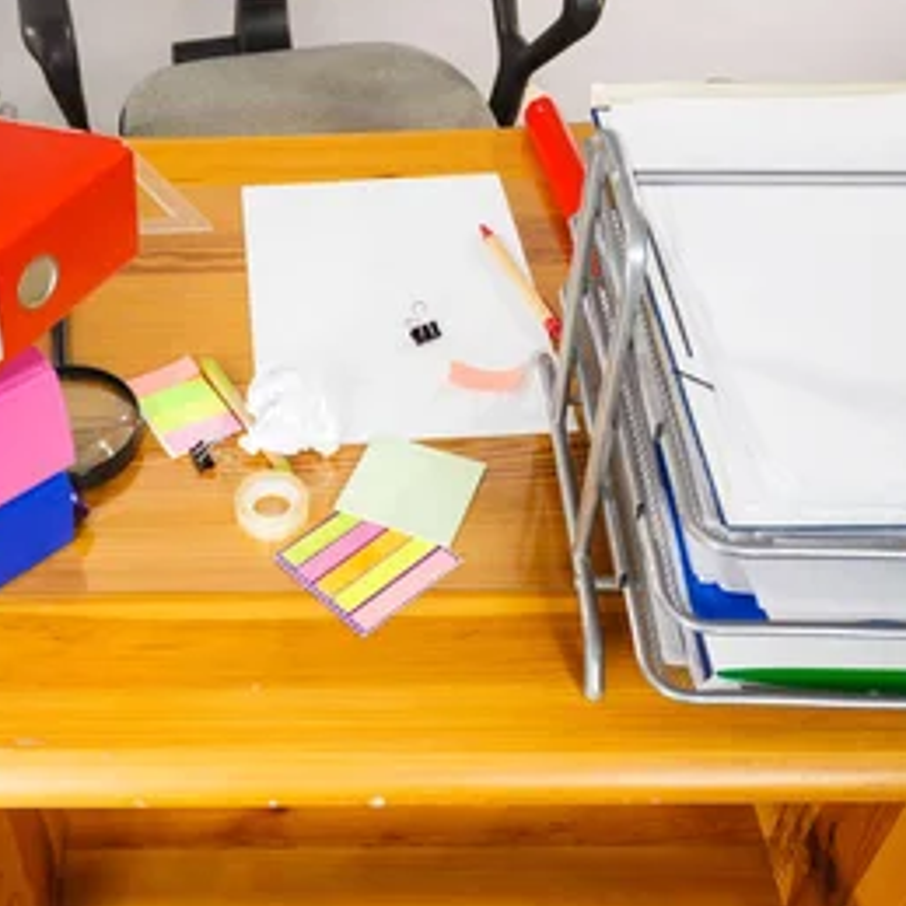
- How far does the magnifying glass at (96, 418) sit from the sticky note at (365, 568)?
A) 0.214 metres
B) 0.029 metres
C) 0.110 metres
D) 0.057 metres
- A
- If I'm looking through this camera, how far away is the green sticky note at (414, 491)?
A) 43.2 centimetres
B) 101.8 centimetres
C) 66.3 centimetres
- B
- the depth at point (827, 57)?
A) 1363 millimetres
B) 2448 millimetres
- B
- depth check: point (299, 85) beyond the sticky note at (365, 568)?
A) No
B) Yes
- B
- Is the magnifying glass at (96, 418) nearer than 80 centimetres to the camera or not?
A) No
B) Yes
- A
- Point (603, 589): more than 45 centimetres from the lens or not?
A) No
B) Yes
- B
